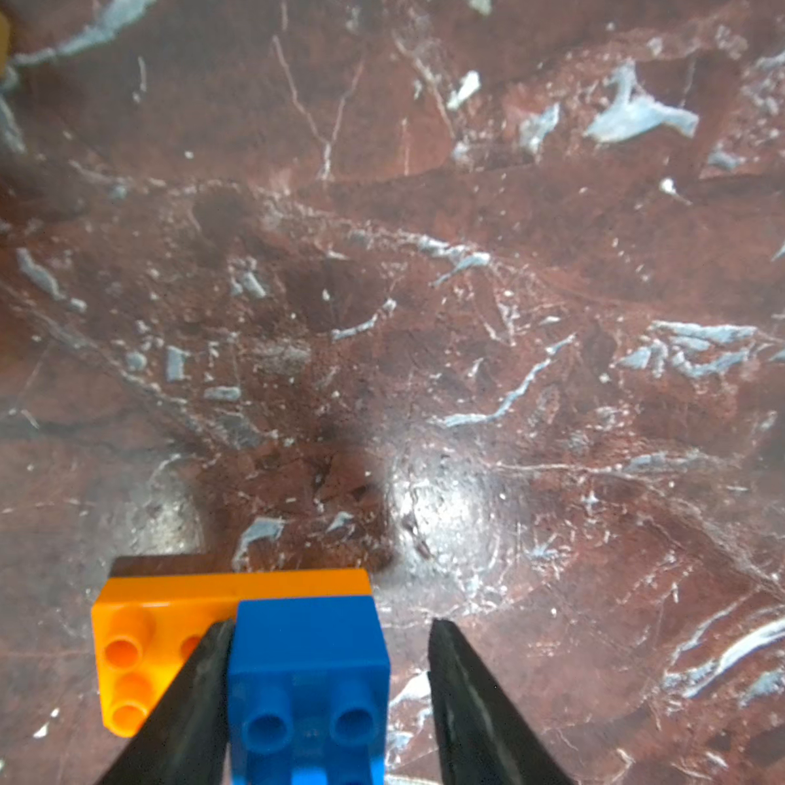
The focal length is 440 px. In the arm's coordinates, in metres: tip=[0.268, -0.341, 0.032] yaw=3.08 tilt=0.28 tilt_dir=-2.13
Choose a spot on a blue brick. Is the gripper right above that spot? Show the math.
Blue brick: pixel (309, 681)
Spot straight below the gripper: (330, 640)
Offset right in the picture ≈ -0.005 m
Offset up in the picture ≈ 0.002 m
Picture right, in the arm's axes = (cos(yaw), sin(yaw)) = (cos(3.08), sin(3.08)) = (-0.998, 0.062)
Picture up, in the arm's axes = (-sin(yaw), cos(yaw)) = (-0.062, -0.998)
Move = offset right × picture right + offset up × picture up = -0.005 × (-0.998, 0.062) + 0.002 × (-0.062, -0.998) = (0.005, -0.002) m
Goal = tip + move = (0.268, -0.341) + (0.005, -0.002) = (0.273, -0.343) m
Length of the move = √(0.005² + (-0.002)²) = 0.005 m
Lined up (within 0.02 m)? 0.005 < 0.02, so yes
